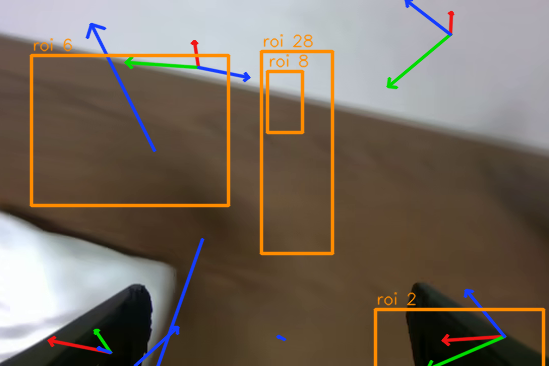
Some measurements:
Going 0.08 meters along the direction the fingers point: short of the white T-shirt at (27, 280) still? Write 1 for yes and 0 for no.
1
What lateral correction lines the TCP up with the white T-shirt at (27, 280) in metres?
0.227 meters left
